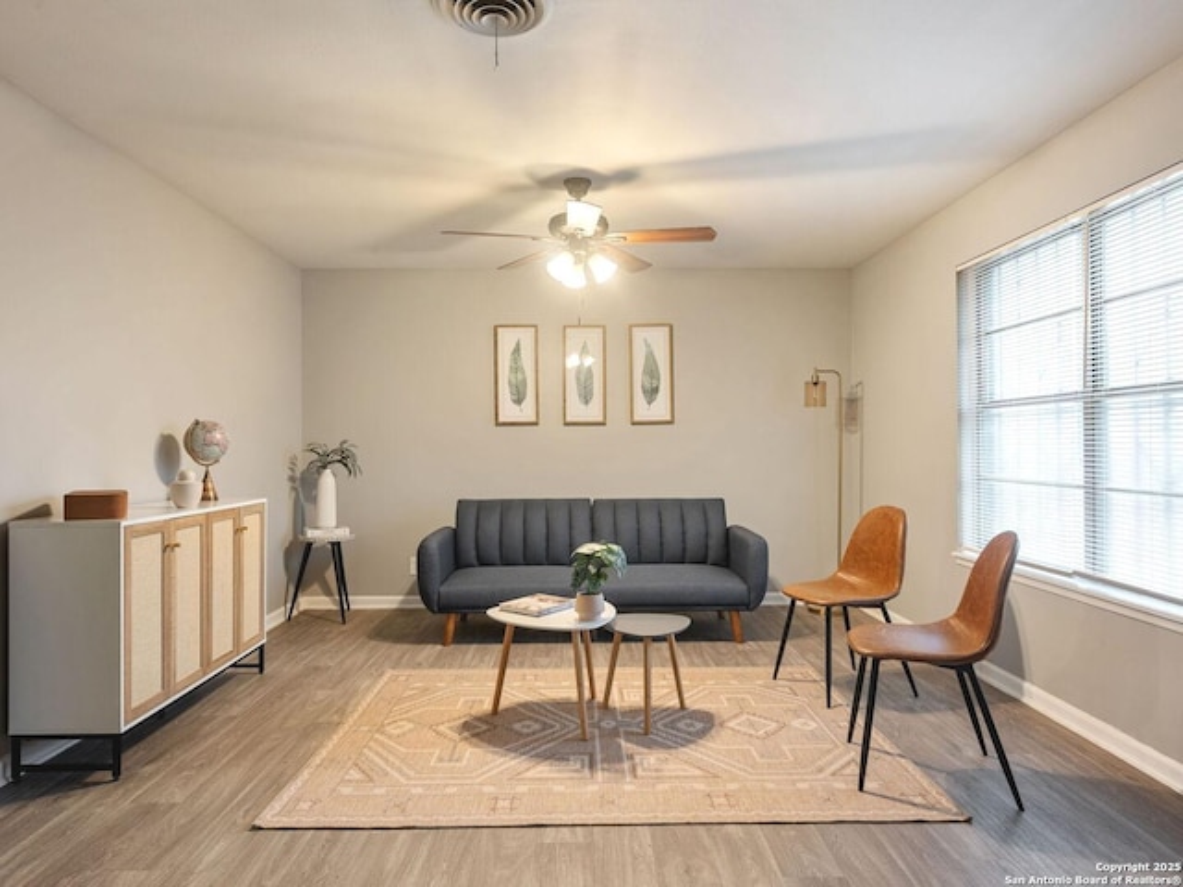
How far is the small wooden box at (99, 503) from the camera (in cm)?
268.9
